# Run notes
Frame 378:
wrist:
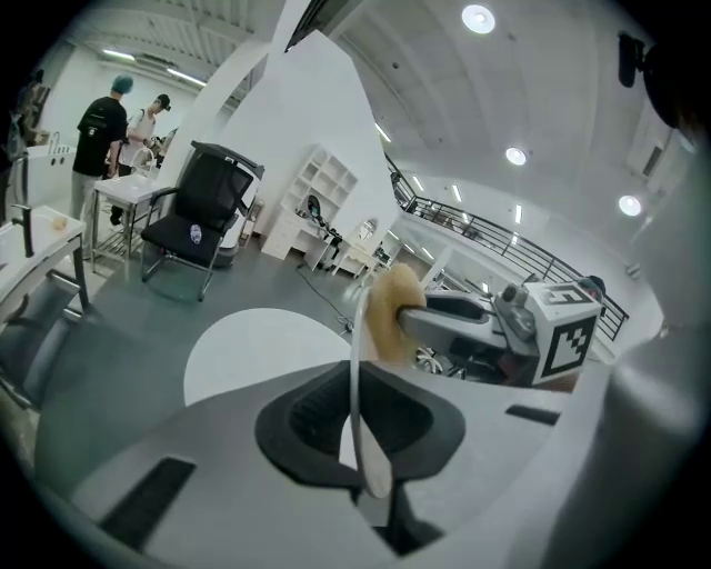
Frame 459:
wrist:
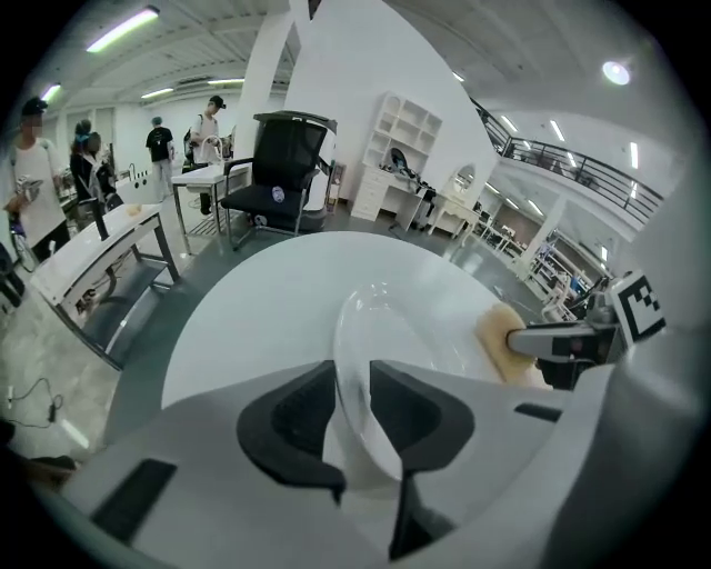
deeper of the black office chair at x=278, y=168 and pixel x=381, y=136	pixel x=381, y=136
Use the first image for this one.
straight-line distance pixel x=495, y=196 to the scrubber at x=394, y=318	26.1 feet
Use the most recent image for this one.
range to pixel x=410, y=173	6.8 feet
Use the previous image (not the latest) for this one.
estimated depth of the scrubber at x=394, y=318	0.5 feet
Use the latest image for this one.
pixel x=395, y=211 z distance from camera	9.7 feet
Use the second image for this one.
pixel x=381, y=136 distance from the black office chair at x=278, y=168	6.1 feet
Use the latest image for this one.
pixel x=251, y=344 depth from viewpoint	0.4 feet
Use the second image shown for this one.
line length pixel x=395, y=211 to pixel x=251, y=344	10.7 feet
